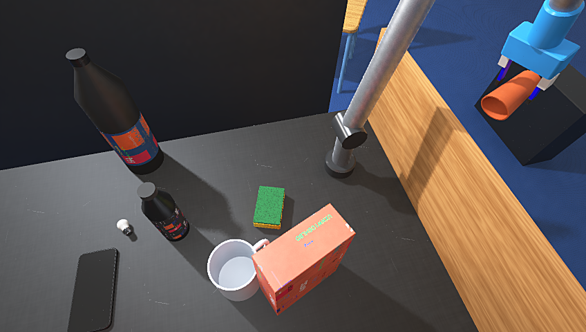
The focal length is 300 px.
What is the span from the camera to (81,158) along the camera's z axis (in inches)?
29.97

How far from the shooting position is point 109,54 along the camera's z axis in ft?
2.725

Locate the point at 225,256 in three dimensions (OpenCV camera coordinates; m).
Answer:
(-0.134, 0.180, 0.602)

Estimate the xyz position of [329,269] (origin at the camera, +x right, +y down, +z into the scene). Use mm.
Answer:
(66, 188, 553)

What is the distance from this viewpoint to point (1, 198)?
0.696 m

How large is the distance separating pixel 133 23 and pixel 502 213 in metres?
0.910

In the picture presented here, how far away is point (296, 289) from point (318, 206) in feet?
0.819

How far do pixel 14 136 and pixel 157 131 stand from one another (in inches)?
16.48

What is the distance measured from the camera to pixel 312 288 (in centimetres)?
59.3

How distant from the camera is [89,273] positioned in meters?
0.602

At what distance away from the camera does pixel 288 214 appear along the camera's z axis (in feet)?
2.274

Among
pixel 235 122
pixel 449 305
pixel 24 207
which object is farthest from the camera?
pixel 235 122

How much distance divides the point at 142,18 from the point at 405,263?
86.4 centimetres

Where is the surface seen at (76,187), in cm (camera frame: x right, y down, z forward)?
(-51.2, 5.0, 71.7)

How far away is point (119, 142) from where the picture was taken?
63.2cm

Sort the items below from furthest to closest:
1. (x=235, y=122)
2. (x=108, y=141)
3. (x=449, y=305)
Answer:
(x=235, y=122), (x=108, y=141), (x=449, y=305)

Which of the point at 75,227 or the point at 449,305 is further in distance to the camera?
the point at 75,227

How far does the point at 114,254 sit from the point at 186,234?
145 mm

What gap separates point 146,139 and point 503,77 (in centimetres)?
84.3

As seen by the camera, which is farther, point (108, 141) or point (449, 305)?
point (108, 141)

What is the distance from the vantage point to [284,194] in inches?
27.53

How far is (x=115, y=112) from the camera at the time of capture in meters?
0.573
